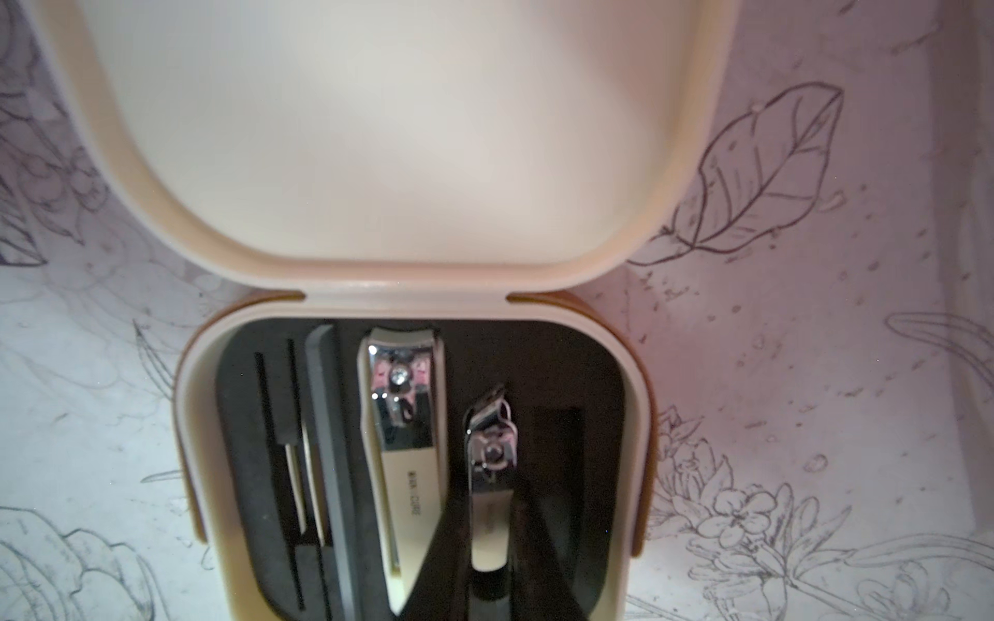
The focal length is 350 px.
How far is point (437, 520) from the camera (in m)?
0.087
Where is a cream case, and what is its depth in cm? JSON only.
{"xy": [391, 160], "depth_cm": 6.1}
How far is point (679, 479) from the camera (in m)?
0.104
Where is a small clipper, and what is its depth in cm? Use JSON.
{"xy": [492, 432], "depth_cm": 8.3}
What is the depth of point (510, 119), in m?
0.061
